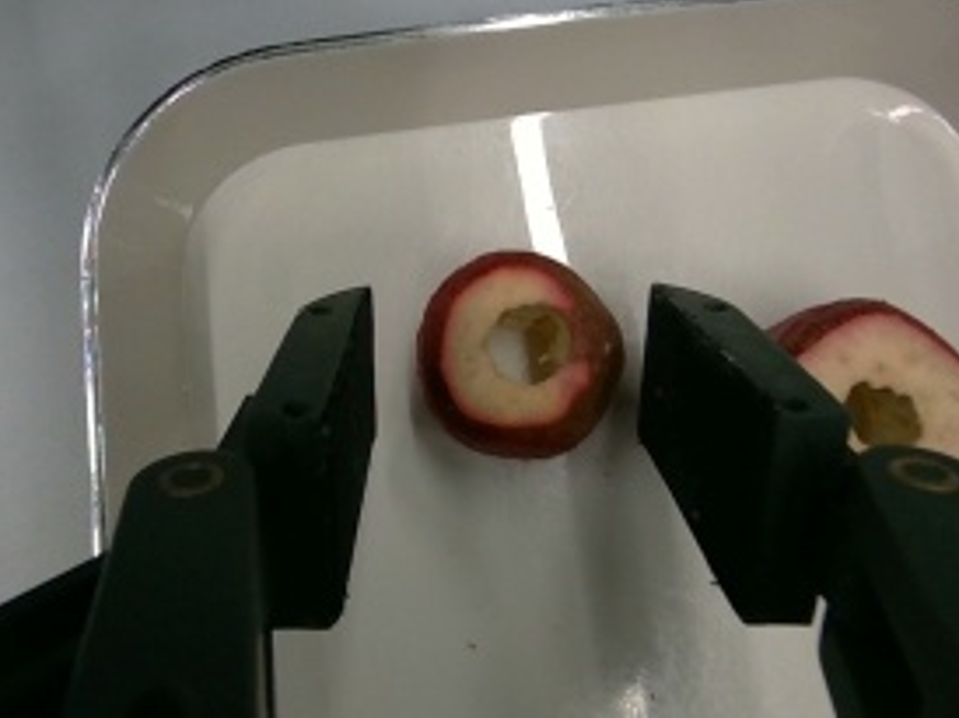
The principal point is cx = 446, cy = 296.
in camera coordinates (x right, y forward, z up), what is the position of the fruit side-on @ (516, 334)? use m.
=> (0.010, 0.107, -0.005)
